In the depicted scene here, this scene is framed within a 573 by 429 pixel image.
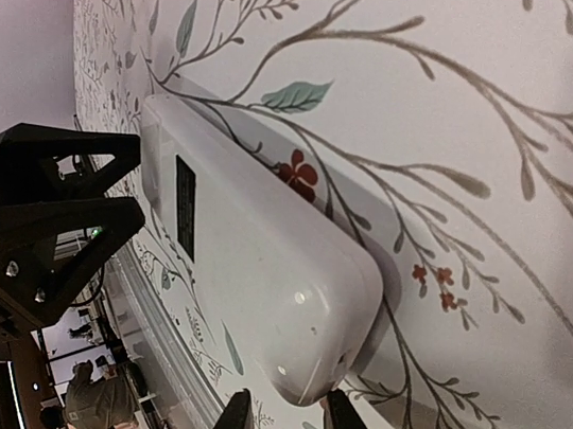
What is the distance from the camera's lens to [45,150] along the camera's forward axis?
6.21 inches

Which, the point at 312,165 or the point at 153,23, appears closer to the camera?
the point at 312,165

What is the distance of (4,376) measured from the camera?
3519mm

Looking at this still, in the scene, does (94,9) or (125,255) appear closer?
(94,9)

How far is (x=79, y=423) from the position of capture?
208.2cm

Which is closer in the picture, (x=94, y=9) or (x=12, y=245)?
(x=12, y=245)

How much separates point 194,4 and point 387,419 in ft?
0.52

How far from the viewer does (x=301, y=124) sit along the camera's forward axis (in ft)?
0.30

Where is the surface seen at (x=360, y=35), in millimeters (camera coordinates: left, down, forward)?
(-16, -38, 70)

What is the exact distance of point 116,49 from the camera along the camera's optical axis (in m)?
0.24

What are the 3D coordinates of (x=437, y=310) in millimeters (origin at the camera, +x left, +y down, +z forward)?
(-32, 20, 70)

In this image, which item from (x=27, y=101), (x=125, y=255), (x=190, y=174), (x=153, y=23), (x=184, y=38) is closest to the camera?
(x=190, y=174)

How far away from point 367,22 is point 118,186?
0.31 m

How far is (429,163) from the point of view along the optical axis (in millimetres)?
65

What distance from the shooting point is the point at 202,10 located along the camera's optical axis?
120mm

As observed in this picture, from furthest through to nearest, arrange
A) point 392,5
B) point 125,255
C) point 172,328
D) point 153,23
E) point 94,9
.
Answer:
1. point 125,255
2. point 94,9
3. point 172,328
4. point 153,23
5. point 392,5

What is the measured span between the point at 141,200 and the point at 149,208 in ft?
0.07

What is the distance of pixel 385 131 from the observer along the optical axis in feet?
0.23

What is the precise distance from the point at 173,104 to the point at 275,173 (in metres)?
0.06

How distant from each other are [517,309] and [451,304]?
0.01m

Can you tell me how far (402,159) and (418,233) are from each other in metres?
0.01

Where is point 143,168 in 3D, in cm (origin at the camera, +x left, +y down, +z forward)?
(6.5, -2.1, 15.7)

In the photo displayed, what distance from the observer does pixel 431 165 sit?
6.5 cm
